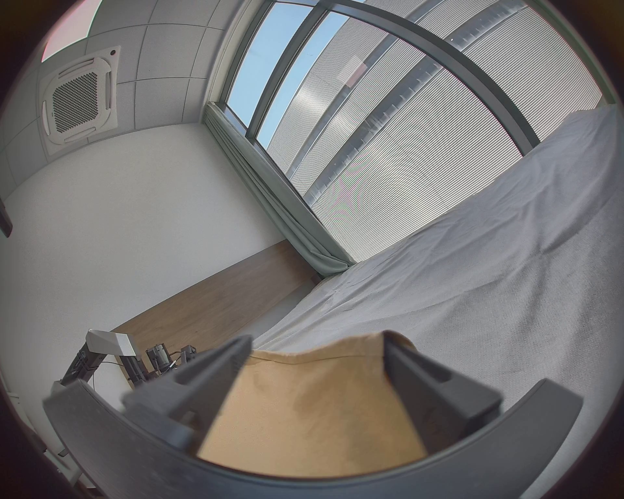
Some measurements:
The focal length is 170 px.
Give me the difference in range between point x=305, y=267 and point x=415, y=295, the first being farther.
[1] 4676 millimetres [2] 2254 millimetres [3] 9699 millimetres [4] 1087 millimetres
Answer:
[4]
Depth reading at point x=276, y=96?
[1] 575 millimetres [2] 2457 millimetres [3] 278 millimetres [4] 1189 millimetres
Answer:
[4]
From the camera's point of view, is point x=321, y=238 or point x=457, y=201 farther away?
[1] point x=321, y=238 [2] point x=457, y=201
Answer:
[1]
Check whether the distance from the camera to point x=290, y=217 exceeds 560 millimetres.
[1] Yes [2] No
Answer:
[1]
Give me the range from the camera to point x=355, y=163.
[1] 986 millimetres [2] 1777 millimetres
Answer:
[1]
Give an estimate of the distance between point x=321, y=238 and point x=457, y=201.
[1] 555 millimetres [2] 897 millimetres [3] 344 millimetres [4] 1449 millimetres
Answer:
[2]
